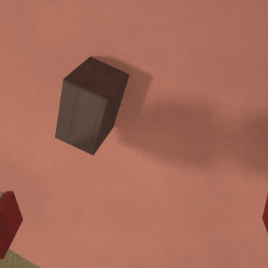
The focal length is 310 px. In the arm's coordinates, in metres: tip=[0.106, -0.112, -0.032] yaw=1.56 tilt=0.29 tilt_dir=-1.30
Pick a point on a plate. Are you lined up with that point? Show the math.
Plate: pixel (176, 126)
Going straight down, the gripper lands at: (170, 137)
Offset right in the picture ≈ 0.002 m
Offset up in the picture ≈ 0.006 m
Picture right, in the arm's axes = (cos(yaw), sin(yaw)) = (cos(1.56), sin(1.56)) = (0.011, 1.000)
Picture up, in the arm's axes = (-sin(yaw), cos(yaw)) = (-1.000, 0.011)
Move = offset right × picture right + offset up × picture up = 0.002 × (0.011, 1.000) + 0.006 × (-1.000, 0.011) = (-0.006, 0.002) m
New position = tip + move = (0.106, -0.112) + (-0.006, 0.002) = (0.100, -0.110) m
Length of the move = √((-0.006)² + 0.002²) = 0.006 m
Lined up (within 0.02 m)? 0.006 < 0.02, so yes
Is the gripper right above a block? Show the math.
Block: pixel (90, 104)
Going straight down, the gripper lands at: (170, 137)
Offset right in the picture ≈ -0.024 m
Offset up in the picture ≈ 0.026 m
Picture right, in the arm's axes = (cos(yaw), sin(yaw)) = (cos(1.56), sin(1.56)) = (0.011, 1.000)
Picture up, in the arm's axes = (-sin(yaw), cos(yaw)) = (-1.000, 0.011)
Move = offset right × picture right + offset up × picture up = -0.024 × (0.011, 1.000) + 0.026 × (-1.000, 0.011) = (-0.026, -0.024) m
New position = tip + move = (0.106, -0.112) + (-0.026, -0.024) = (0.080, -0.136) m
Length of the move = √((-0.026)² + (-0.024)²) = 0.035 m
Lined up (within 0.02 m)? 0.035 ≥ 0.02, so no
